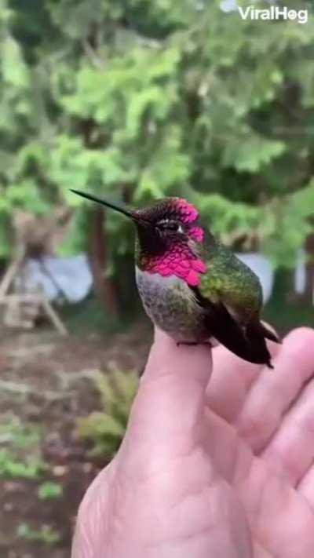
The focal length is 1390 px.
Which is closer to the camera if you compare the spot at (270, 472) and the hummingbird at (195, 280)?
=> Closer: the hummingbird at (195, 280)
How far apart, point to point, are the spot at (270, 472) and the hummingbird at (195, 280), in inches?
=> Roughly 5.9 inches.
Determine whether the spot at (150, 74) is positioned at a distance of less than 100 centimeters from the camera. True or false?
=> True.
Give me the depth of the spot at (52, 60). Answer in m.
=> Estimated at 0.658 meters.
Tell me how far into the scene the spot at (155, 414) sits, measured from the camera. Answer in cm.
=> About 47.9 centimeters.
